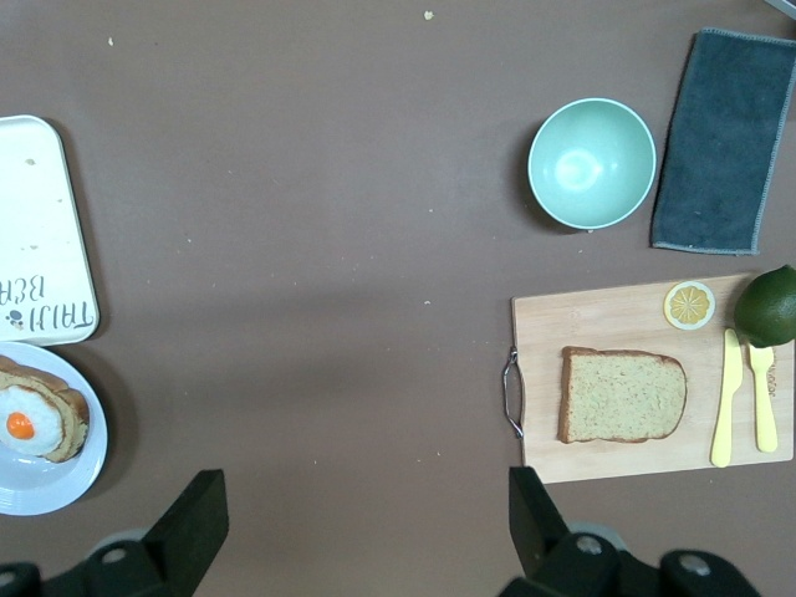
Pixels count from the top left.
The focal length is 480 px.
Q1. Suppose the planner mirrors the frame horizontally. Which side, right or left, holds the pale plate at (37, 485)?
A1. right

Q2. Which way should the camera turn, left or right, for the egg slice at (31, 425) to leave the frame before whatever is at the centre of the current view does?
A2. right

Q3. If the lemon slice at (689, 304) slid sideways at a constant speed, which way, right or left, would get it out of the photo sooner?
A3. right

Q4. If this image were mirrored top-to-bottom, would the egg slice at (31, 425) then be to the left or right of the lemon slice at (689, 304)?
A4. left

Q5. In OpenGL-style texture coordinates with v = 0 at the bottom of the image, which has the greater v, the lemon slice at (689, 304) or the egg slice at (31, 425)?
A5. the lemon slice

